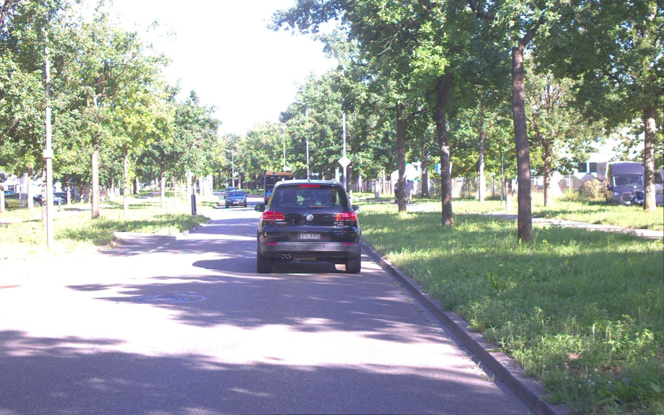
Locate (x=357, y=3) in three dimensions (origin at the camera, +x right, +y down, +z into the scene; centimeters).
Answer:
(77, -557, 3334)

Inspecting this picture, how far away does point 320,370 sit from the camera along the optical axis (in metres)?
10.1

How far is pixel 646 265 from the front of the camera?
17372 mm

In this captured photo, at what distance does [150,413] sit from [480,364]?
3438 mm

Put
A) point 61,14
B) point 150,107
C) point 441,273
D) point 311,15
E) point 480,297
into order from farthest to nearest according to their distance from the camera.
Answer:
point 150,107, point 311,15, point 61,14, point 441,273, point 480,297

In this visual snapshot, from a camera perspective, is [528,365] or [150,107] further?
[150,107]

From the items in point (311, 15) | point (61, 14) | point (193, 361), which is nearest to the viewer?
point (193, 361)

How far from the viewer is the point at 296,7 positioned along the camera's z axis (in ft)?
108

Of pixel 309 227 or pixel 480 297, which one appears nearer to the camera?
pixel 480 297

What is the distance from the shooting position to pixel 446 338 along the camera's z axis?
1216cm

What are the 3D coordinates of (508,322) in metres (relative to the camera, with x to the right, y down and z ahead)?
(1.75, 1.16, 11.61)

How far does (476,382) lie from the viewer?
943cm

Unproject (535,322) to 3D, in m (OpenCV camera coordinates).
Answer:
(1.94, 1.11, 11.15)

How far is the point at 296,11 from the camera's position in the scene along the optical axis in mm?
33286

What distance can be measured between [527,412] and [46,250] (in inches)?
845

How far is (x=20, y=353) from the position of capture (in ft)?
36.9

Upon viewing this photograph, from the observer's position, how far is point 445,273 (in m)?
17.5

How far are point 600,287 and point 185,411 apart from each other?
23.2ft

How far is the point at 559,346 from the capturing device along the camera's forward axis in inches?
374

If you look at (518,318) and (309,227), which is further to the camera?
(309,227)

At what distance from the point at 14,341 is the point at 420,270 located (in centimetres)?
839

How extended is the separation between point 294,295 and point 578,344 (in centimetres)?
770

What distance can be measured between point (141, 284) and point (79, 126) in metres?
18.1
